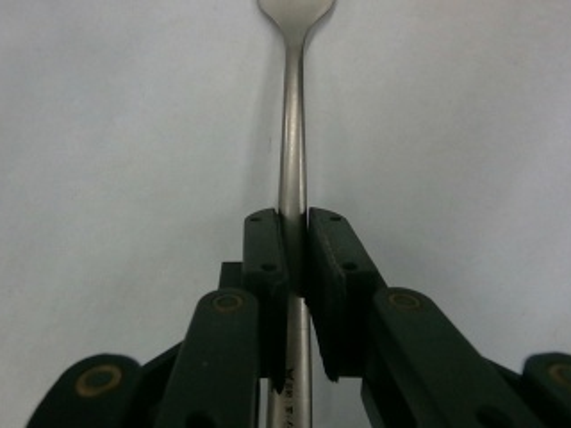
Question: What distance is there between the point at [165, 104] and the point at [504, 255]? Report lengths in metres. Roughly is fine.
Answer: 0.12 m

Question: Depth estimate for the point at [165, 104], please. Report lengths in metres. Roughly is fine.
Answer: 0.11 m

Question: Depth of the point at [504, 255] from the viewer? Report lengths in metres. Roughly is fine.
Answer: 0.13 m

